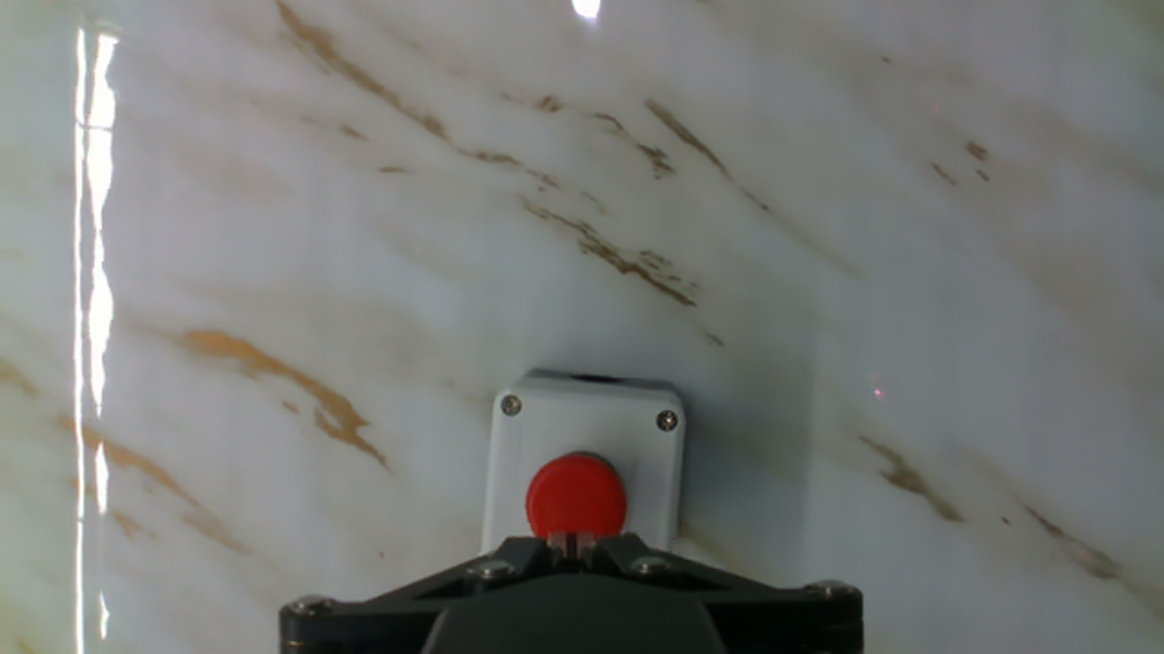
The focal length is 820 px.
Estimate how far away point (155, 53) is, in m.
0.367
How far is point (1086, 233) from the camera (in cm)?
34.1
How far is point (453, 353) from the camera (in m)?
0.363
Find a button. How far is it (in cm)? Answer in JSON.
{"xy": [575, 498], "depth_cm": 26.5}
